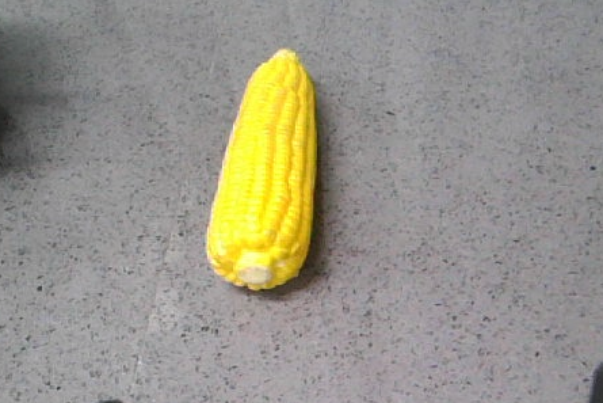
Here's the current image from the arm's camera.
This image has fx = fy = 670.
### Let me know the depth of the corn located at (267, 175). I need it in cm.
33.0 cm

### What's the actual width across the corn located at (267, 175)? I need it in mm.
51 mm

